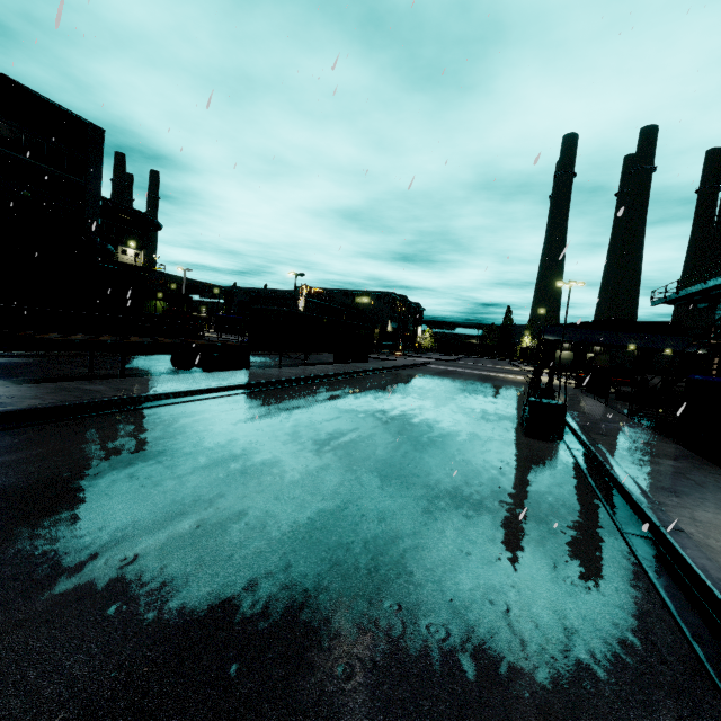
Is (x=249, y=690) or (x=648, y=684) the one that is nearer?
(x=249, y=690)

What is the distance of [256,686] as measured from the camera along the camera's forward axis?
8.30 feet

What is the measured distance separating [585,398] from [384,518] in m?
21.6

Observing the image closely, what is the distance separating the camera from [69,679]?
8.00ft

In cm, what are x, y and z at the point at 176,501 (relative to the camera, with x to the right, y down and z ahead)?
(-252, 194, 494)

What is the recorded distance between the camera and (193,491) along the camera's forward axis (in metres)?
5.28

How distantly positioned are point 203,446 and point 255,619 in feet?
15.4

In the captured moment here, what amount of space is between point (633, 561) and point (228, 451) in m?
6.67

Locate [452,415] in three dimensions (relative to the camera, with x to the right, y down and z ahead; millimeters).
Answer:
(3406, 2027, 13375)

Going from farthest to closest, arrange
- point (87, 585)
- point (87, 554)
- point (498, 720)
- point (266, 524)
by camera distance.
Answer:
1. point (266, 524)
2. point (87, 554)
3. point (87, 585)
4. point (498, 720)

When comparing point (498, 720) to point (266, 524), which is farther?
point (266, 524)

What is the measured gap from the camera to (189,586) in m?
3.41

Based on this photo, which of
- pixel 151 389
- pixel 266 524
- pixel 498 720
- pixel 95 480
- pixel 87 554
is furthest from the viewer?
pixel 151 389

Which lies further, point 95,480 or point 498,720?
point 95,480

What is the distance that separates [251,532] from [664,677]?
13.5ft

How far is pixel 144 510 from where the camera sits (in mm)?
4629

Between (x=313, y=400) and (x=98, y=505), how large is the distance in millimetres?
8839

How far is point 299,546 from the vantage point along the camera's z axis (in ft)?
13.8

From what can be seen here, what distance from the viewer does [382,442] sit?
888cm

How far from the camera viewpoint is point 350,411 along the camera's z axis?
12.0 metres

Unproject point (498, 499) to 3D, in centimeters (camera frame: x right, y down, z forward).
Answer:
(236, 238, 618)

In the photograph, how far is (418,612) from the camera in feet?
11.1

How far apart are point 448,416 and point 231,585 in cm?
1059
